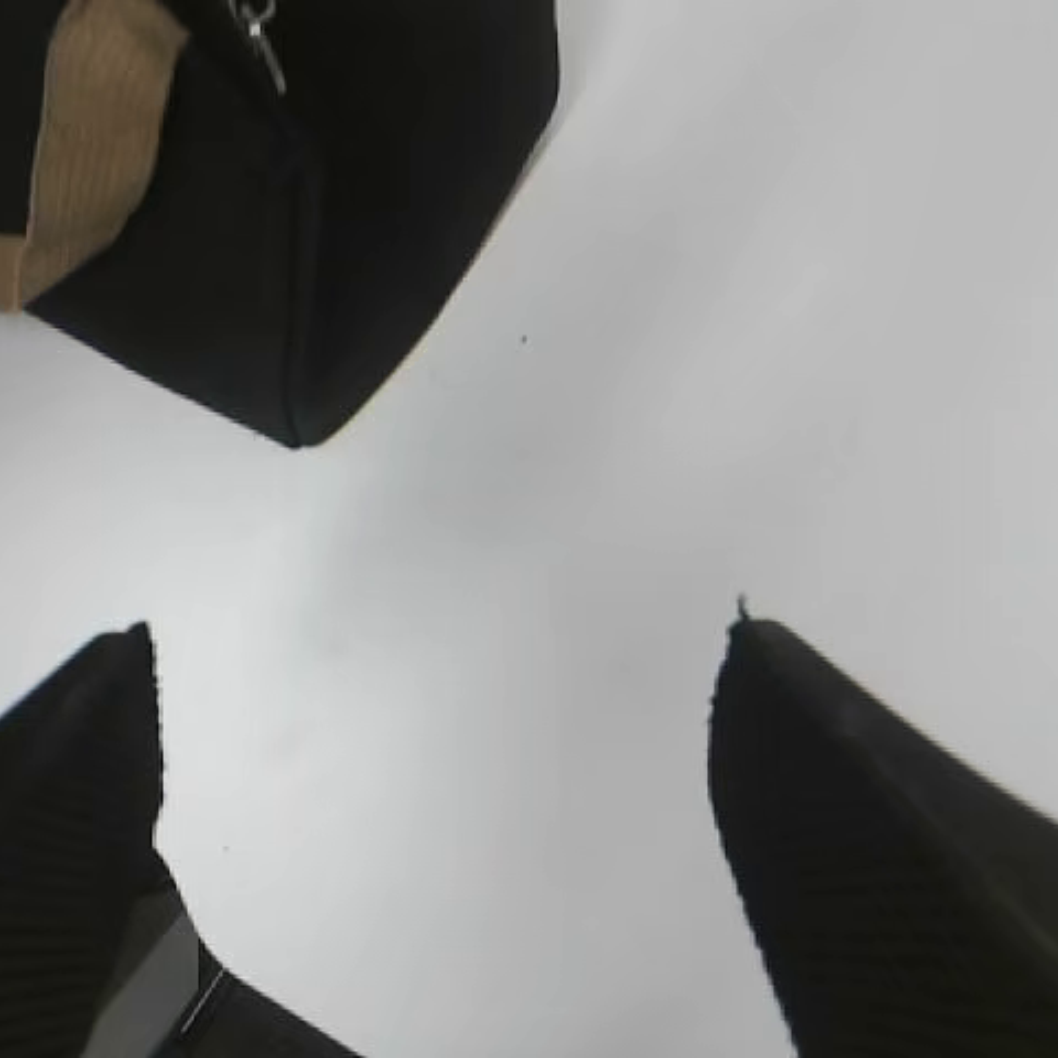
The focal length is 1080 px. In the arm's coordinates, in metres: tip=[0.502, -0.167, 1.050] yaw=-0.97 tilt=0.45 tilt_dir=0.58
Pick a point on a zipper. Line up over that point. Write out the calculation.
Zipper: at (256, 42)
Spot straight below the gripper: (417, 580)
Gap right in the picture ≈ -0.033 m
Gap up in the picture ≈ 0.116 m
Picture right, in the arm's axes = (cos(yaw), sin(yaw)) = (cos(-0.97), sin(-0.97)) = (0.565, -0.825)
Picture up, in the arm's axes = (-sin(yaw), cos(yaw)) = (0.825, 0.565)
Move = gap right × picture right + gap up × picture up = -0.033 × (0.565, -0.825) + 0.116 × (0.825, 0.565) = (0.077, 0.093) m
Goal = tip + move = (0.502, -0.167) + (0.077, 0.093) = (0.579, -0.074) m
Distance to move = √(0.077² + 0.093²) = 0.121 m
Lined up before moving (within 0.02 m)? 0.121 ≥ 0.02, so no
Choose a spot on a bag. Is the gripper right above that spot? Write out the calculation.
Bag: at (236, 192)
Spot straight below the gripper: (417, 580)
Gap right in the picture ≈ -0.041 m
Gap up in the picture ≈ 0.095 m
Picture right, in the arm's axes = (cos(yaw), sin(yaw)) = (cos(-0.97), sin(-0.97)) = (0.565, -0.825)
Picture up, in the arm's axes = (-sin(yaw), cos(yaw)) = (0.825, 0.565)
Move = gap right × picture right + gap up × picture up = -0.041 × (0.565, -0.825) + 0.095 × (0.825, 0.565) = (0.055, 0.087) m
Goal = tip + move = (0.502, -0.167) + (0.055, 0.087) = (0.557, -0.080) m
Distance to move = √(0.055² + 0.087²) = 0.103 m
Lined up (within 0.02 m)? 0.103 ≥ 0.02, so no
